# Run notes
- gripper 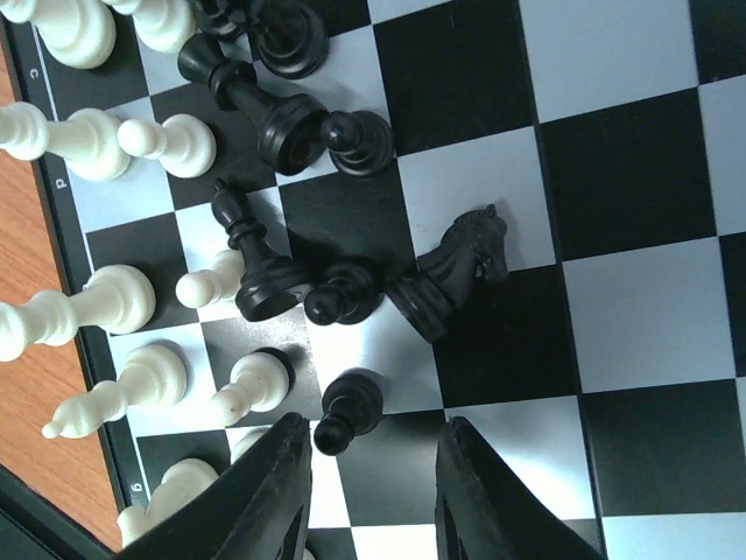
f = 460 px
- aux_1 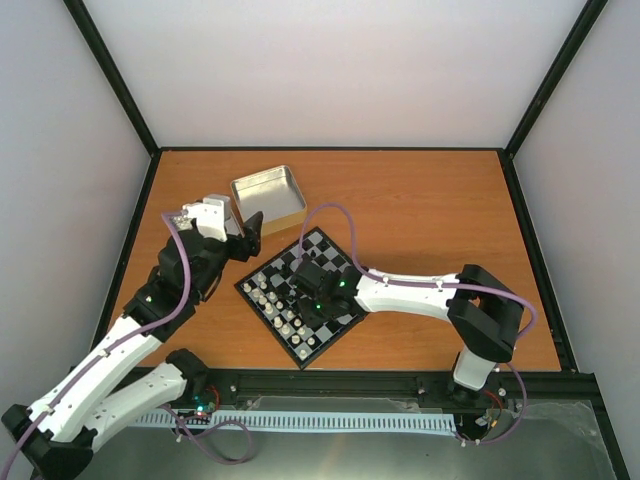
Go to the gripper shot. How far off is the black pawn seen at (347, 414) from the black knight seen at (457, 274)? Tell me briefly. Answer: ~1.6 inches
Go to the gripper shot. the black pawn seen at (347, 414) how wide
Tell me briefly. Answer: Roughly 0.6 inches.
